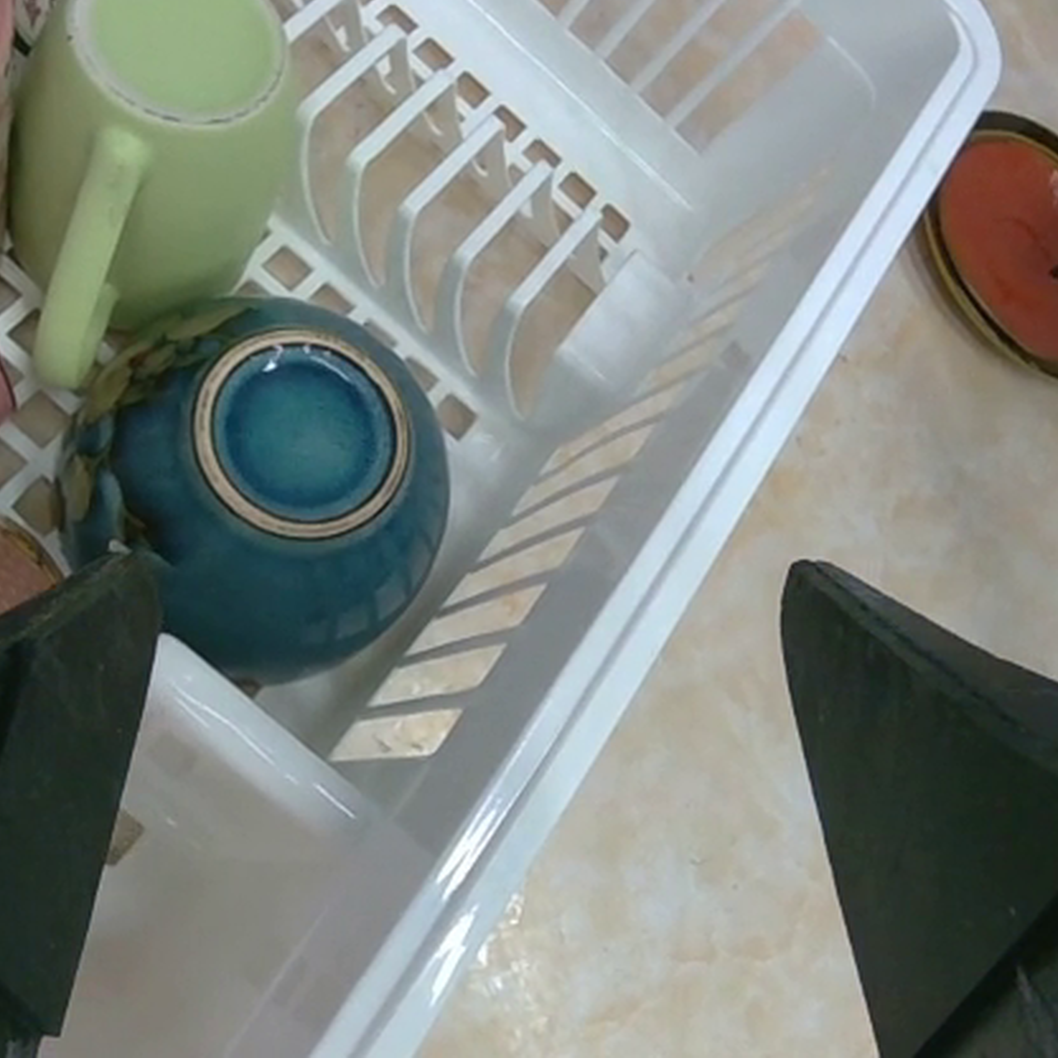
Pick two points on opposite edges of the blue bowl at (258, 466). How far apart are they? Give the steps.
True size ≈ 11.1 cm
Edges: (105, 368), (419, 589)
Size in pixels = sqrt((419 - 105)^2 + (589 - 368)^2) = 384 px
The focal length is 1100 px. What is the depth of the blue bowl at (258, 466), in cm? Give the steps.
Distance = focal length * true size / size in pixels = 1100 * 11.1 / 384 = 31.8 cm
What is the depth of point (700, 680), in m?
0.420
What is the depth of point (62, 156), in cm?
29.0
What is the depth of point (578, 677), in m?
0.237
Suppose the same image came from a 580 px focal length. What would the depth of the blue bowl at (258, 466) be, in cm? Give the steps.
Distance = focal length * true size / size in pixels = 580 * 11.1 / 384 = 16.8 cm
